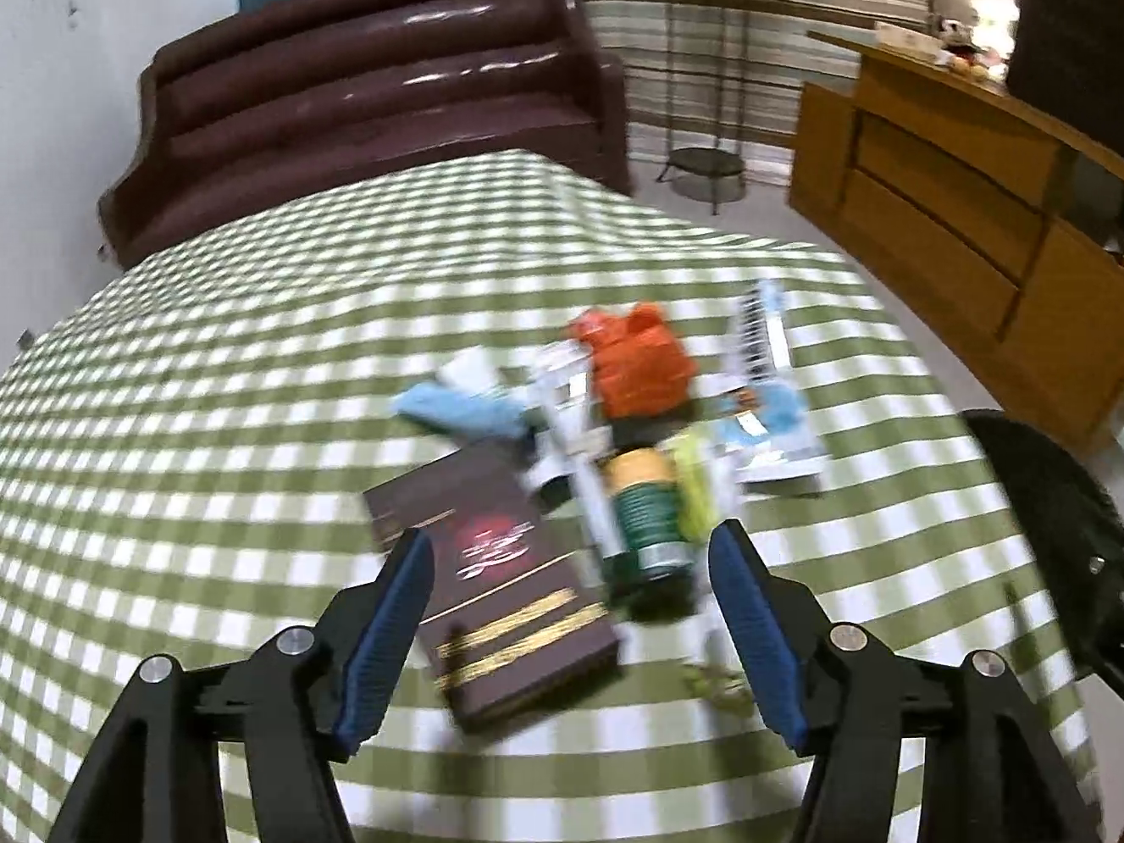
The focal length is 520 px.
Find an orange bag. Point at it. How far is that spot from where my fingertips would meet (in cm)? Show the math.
Where the fingertips would meet: pixel (569, 538), depth ≈ 13.1 cm
Orange bag: pixel (645, 369), depth ≈ 19.8 cm
Forward = object depth − fingertip depth = 19.8 − 13.1 = 6.7 cm
Right of the fingertips ≈ 2.9 cm
Down from the fingertips ≈ -4.7 cm
Total distance = √(forward² + right² + down²) = √(6.7² + 2.9² + (-4.7)²) = 8.7 cm
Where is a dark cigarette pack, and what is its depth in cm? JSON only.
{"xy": [512, 622], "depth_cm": 13.4}
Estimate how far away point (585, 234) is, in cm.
37.8
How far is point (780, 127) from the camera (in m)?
1.637
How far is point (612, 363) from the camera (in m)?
0.204
